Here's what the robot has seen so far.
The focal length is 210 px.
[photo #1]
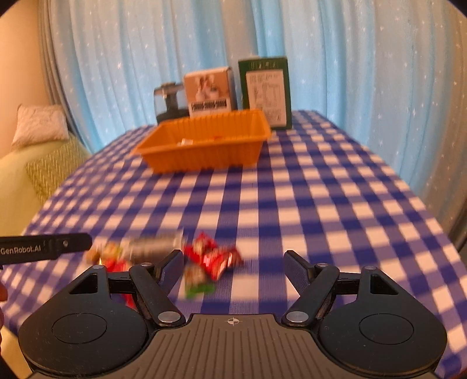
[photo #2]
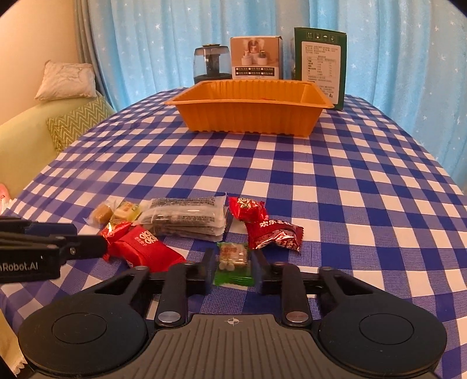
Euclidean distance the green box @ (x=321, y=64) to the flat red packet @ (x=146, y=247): 51.0 centimetres.
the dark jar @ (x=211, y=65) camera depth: 59.5 centimetres.
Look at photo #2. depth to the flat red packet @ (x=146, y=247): 15.9 centimetres.
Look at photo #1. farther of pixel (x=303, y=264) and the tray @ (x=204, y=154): The tray @ (x=204, y=154).
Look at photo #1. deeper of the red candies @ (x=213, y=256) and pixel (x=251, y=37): Pixel (x=251, y=37).
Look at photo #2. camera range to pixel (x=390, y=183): 23.7 centimetres.
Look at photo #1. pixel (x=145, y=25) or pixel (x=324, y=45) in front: Pixel (x=324, y=45).
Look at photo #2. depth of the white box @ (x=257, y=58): 49.7 centimetres.
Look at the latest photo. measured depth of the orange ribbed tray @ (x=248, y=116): 33.1 centimetres.
